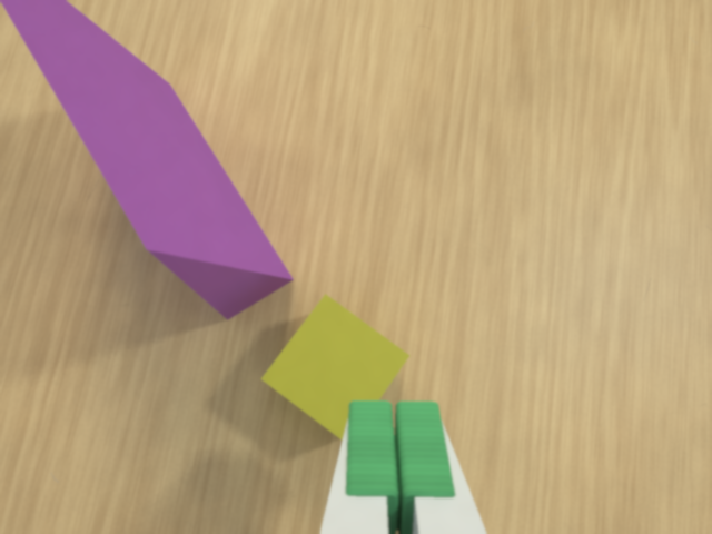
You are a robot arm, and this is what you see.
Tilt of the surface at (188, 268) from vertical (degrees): 0
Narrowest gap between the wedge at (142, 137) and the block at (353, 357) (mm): 14
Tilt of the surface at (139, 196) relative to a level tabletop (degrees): 74
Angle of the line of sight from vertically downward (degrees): 13
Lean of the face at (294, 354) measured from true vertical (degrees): 90
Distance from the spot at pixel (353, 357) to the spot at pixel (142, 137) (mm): 75
